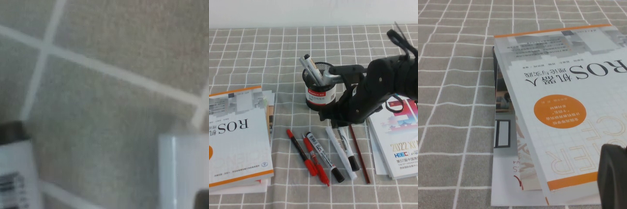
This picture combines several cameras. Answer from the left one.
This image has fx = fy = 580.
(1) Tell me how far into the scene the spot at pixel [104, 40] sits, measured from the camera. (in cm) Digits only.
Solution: 17.7
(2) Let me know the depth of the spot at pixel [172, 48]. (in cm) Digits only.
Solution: 17.5
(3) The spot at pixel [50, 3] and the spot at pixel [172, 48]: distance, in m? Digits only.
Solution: 0.039
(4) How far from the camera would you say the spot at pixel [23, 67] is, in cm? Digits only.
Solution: 18.1
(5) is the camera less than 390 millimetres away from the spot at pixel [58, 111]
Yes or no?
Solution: Yes
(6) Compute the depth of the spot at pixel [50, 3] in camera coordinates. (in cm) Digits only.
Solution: 18.0
